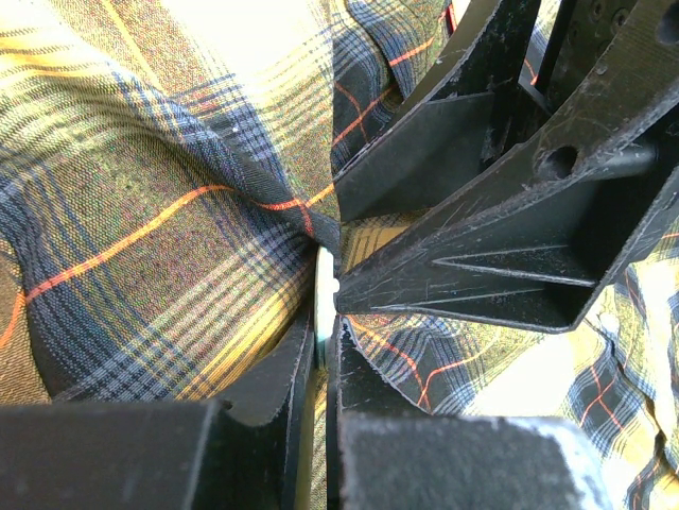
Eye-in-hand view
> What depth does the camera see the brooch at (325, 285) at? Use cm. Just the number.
12.3
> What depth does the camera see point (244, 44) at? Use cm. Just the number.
14.0
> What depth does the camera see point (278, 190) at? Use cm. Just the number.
11.2
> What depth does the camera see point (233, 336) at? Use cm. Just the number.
11.8
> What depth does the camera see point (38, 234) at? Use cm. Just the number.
8.3
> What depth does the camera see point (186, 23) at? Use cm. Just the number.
12.5
